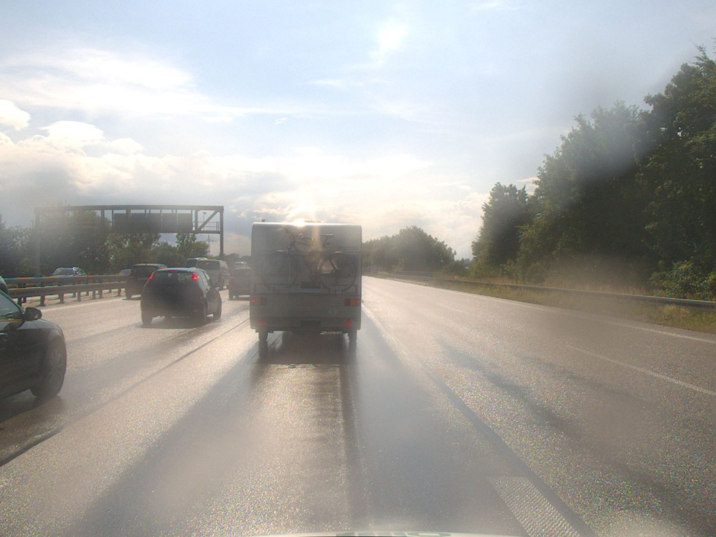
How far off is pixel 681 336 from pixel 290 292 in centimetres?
1028

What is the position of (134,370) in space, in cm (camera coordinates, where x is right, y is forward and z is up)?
(-328, 1062, -143)

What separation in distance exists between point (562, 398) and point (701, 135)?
19.5m

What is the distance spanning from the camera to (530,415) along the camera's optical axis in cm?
770

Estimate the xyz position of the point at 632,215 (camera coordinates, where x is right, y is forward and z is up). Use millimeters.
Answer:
(13611, 35822, 2495)

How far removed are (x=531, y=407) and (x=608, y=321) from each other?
15505 mm

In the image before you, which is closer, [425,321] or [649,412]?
[649,412]

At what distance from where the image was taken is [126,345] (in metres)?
14.0

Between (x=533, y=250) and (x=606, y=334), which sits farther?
(x=533, y=250)

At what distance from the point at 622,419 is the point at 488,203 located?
58491mm

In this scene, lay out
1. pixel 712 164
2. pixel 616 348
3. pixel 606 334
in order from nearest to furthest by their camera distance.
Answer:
1. pixel 616 348
2. pixel 606 334
3. pixel 712 164

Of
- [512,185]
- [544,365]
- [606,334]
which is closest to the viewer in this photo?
[544,365]

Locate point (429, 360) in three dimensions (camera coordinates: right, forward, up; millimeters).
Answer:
(1203, 12164, -1476)

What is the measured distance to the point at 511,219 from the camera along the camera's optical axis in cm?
6190

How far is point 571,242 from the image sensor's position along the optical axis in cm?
4389

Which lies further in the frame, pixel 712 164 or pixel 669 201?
pixel 669 201

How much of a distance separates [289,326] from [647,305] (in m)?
15.8

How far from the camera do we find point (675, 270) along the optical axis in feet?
93.5

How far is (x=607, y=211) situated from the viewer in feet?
124

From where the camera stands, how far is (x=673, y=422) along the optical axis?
749cm

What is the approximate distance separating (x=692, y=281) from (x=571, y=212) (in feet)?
48.9

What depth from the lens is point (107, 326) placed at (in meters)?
18.7

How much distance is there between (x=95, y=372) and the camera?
1059 centimetres
